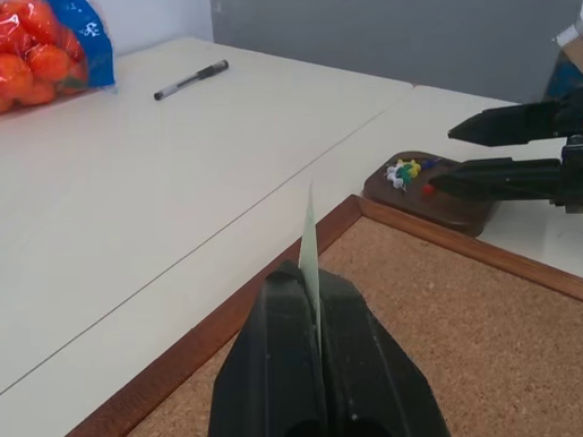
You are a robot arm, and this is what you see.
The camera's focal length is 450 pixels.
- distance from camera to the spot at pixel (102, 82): 51.8 cm
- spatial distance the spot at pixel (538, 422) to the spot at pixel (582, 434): 1.6 cm
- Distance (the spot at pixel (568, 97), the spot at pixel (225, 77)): 40.5 cm
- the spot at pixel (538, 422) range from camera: 17.9 cm
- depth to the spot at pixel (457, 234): 27.9 cm
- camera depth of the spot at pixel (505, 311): 23.0 cm
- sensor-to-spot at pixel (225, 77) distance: 56.9 cm
